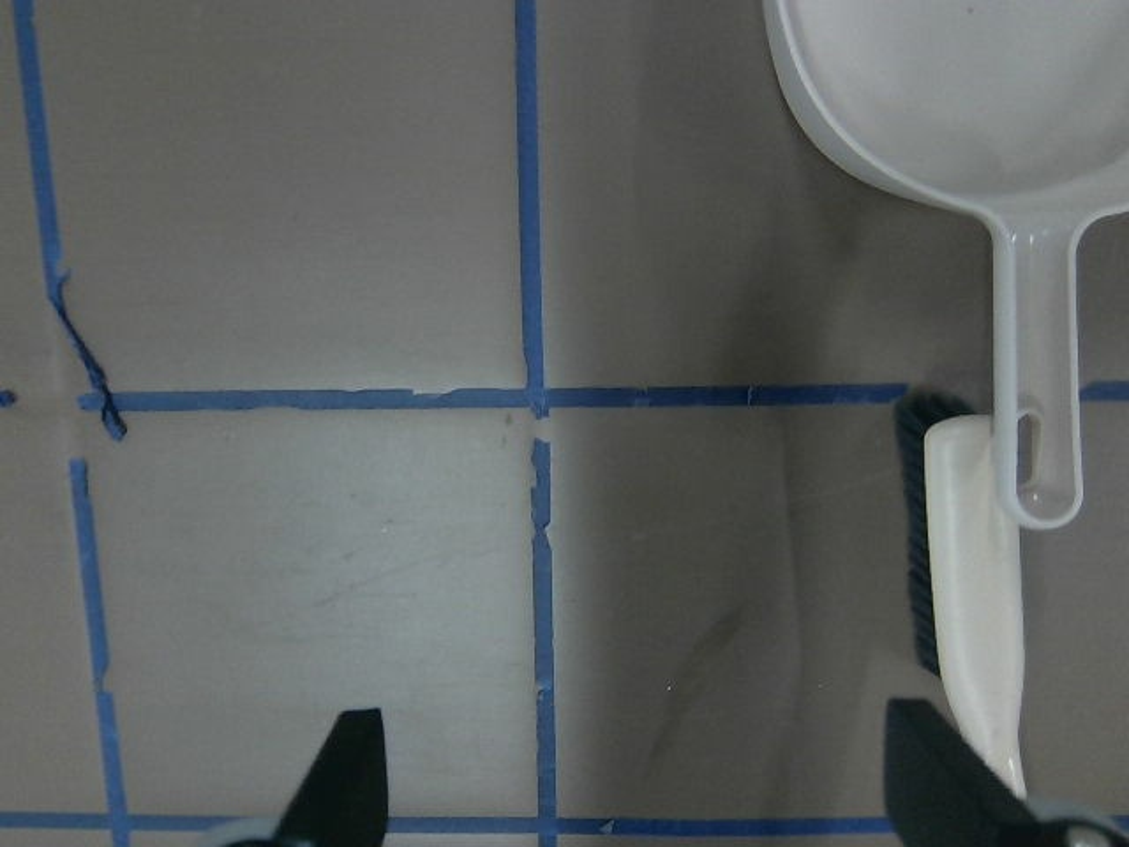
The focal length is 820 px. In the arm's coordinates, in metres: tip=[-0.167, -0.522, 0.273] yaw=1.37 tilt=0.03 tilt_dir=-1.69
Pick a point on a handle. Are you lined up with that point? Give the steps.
Handle: pixel (1036, 450)
Going straight down, the gripper lands at: (611, 480)
Offset right in the image ~ 0.170 m
Offset up in the image ~ 0.024 m
Image right, in the arm's axes = (cos(yaw), sin(yaw)) = (cos(1.37), sin(1.37)) = (0.199, 0.980)
Image up, in the arm's axes = (-sin(yaw), cos(yaw)) = (-0.980, 0.199)
Move = offset right * image right + offset up * image up = 0.170 * (0.199, 0.980) + 0.024 * (-0.980, 0.199) = (0.010, 0.171) m
New position = tip + move = (-0.167, -0.522) + (0.010, 0.171) = (-0.157, -0.351) m
Distance to move = sqrt(0.010**2 + 0.171**2) = 0.171 m
Lined up (within 0.02 m)? 0.171 >= 0.02, so no
